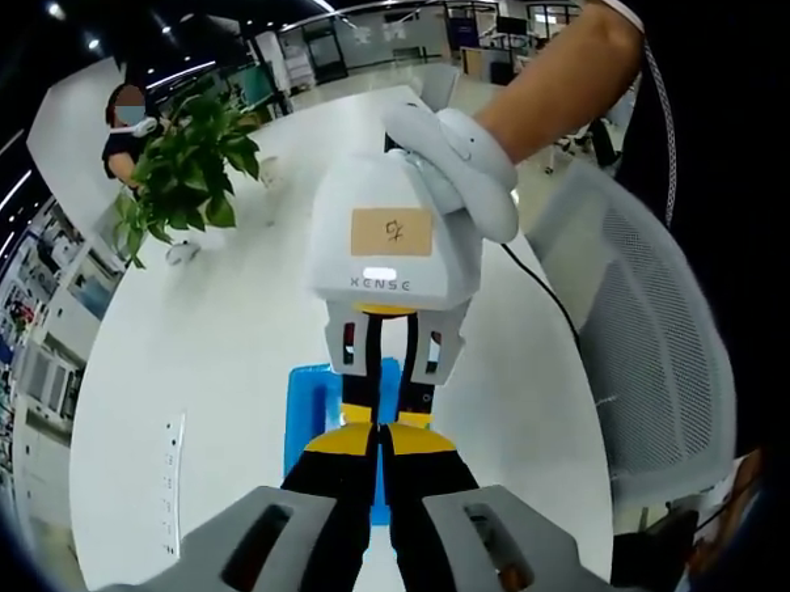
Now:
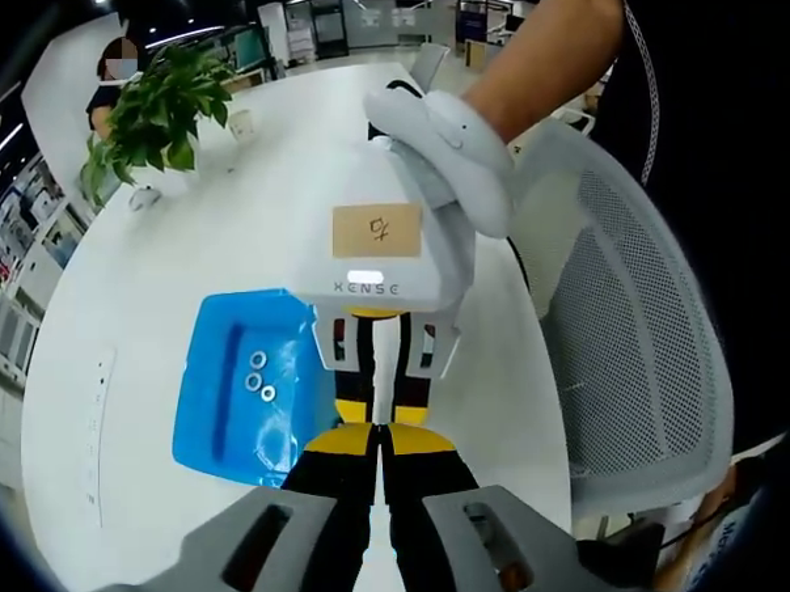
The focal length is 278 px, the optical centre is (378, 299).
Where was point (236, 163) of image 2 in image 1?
[274, 215]
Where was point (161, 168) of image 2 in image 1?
[203, 228]
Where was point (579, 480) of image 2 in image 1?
[615, 481]
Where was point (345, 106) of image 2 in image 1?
[368, 144]
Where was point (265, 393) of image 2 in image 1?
hidden
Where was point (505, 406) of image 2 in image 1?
[555, 427]
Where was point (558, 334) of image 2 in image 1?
[593, 357]
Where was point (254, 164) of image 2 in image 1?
[294, 215]
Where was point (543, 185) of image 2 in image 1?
[572, 224]
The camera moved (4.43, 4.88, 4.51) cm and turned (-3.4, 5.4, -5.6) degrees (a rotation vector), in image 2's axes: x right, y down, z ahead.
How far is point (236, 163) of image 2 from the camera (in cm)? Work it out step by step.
Same point in image 1: (274, 215)
Lens distortion: too large to triangulate
Estimated depth ≈ 51.6 cm
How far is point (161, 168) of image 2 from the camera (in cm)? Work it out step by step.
Same point in image 1: (203, 228)
Lens distortion: too large to triangulate
Estimated depth ≈ 36.0 cm
